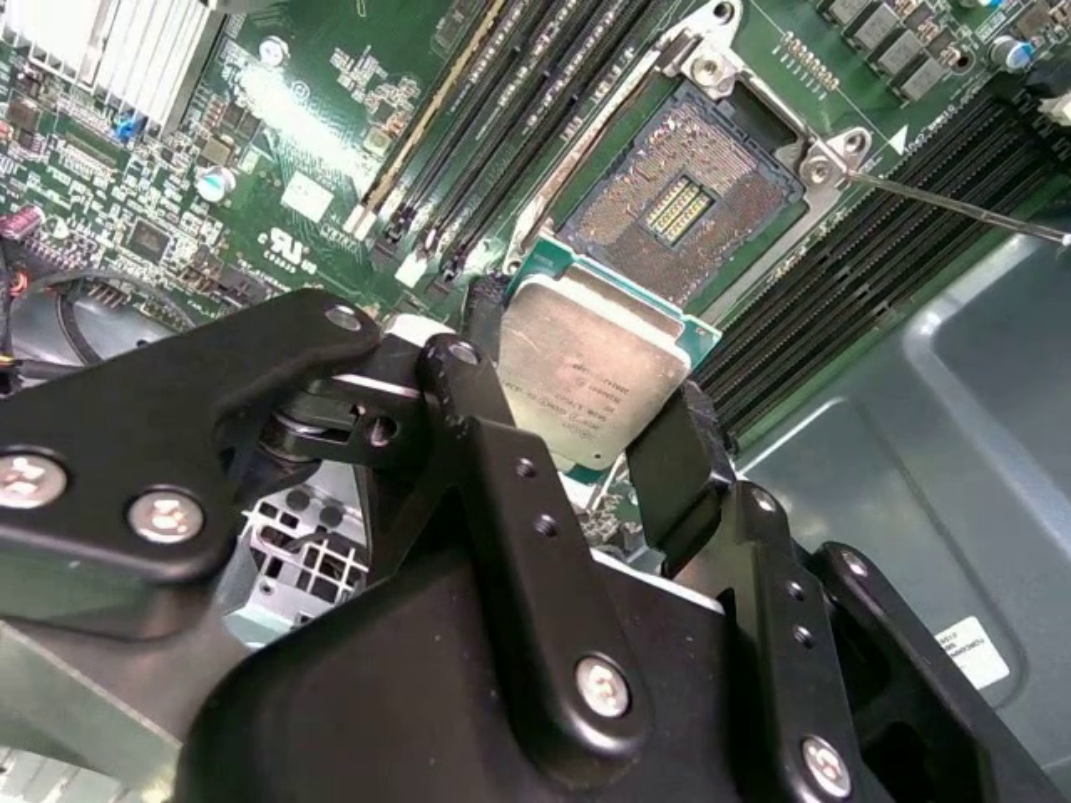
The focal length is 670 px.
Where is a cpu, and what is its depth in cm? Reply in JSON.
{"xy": [593, 377], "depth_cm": 14.8}
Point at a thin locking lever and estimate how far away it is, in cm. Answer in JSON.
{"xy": [956, 204], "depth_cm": 16.2}
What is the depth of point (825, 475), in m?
0.23
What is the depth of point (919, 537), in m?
0.19
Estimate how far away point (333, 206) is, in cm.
21.0
